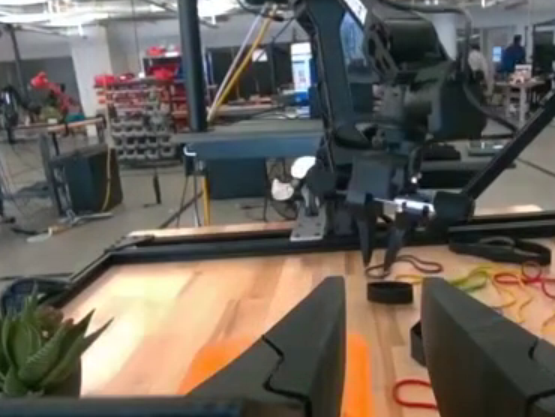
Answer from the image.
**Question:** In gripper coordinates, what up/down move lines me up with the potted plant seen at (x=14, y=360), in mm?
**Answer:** 149 mm down

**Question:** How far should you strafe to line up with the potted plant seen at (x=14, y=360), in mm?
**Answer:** 231 mm to the left

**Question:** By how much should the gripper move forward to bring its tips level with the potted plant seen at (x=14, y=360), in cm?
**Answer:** about 17.4 cm

